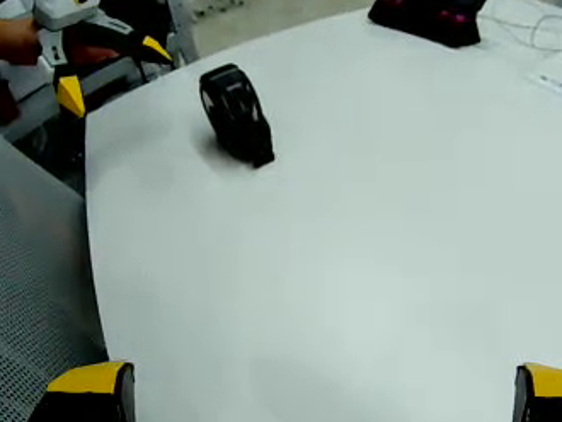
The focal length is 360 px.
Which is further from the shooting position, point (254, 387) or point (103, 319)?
point (103, 319)

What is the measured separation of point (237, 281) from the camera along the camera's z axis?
262 mm

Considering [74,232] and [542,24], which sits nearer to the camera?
[74,232]

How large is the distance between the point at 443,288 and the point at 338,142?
7.73 inches

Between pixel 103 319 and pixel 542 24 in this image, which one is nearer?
pixel 103 319

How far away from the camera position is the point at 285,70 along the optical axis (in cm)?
52.4

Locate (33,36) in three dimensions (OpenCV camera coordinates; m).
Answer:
(-0.296, -0.191, 0.310)

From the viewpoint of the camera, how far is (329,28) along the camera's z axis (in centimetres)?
64.4

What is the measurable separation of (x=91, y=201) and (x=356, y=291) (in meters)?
0.330

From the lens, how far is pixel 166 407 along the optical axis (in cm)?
19.9

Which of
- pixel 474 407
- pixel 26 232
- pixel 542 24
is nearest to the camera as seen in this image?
pixel 474 407

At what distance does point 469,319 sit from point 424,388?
54 millimetres

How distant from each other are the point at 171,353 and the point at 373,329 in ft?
0.449

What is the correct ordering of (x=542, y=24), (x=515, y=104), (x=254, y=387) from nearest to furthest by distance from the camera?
(x=254, y=387) < (x=515, y=104) < (x=542, y=24)

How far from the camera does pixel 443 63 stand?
44.4cm

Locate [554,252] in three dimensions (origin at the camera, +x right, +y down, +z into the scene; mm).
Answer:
(195, 34, 205)

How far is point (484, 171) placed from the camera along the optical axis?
0.281m

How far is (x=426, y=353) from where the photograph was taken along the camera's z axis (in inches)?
7.43

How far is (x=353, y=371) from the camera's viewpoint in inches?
7.61

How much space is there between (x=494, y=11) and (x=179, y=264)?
78.0 cm

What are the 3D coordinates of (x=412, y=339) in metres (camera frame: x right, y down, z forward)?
(0.077, 0.079, 0.198)

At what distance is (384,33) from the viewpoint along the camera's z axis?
57.0 centimetres

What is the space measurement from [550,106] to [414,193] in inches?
9.32
